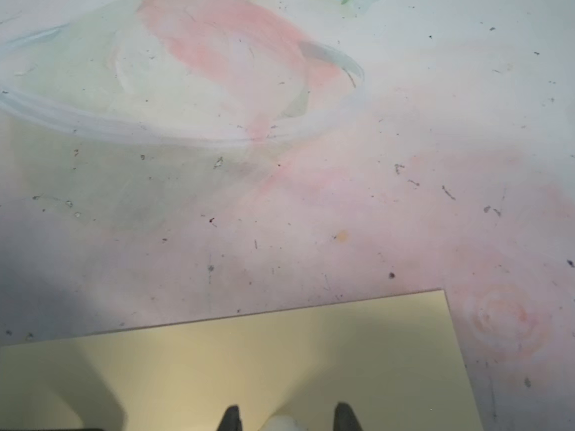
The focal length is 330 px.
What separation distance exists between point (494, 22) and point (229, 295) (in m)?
0.27

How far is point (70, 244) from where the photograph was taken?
0.606 feet

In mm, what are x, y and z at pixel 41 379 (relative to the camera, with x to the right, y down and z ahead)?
(-118, 73, 156)

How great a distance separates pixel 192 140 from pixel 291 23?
119 millimetres

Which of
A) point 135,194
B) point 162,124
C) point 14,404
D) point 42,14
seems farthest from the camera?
point 42,14

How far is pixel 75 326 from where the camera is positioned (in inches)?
6.55

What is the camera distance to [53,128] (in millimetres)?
219

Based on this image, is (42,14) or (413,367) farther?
(42,14)

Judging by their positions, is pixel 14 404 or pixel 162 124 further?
pixel 162 124

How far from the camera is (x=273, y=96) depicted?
0.23 m

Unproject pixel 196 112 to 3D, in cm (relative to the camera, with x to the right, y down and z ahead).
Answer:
(-6.0, -6.2, 22.3)

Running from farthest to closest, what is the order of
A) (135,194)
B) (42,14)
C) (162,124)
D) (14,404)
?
(42,14) > (162,124) > (135,194) > (14,404)

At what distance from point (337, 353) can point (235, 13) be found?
239mm

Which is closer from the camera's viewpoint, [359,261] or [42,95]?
[359,261]

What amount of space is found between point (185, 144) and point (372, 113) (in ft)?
0.40

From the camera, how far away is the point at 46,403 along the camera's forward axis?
15.2 cm

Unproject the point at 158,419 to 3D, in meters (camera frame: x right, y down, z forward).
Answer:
(-0.059, 0.087, 0.148)

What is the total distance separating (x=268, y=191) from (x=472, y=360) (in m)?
0.13

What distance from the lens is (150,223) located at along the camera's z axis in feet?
0.62

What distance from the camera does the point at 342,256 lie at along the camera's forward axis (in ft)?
0.59

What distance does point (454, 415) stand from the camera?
14.9cm

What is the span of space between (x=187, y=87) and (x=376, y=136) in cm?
13.0

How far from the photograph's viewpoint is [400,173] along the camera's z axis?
0.664 ft
